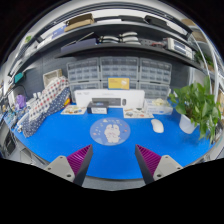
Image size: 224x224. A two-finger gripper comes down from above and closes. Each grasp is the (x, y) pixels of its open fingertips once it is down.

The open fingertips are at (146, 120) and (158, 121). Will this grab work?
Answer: No

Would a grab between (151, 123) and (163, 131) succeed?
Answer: No

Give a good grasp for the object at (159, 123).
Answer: [[151, 128], [164, 131]]

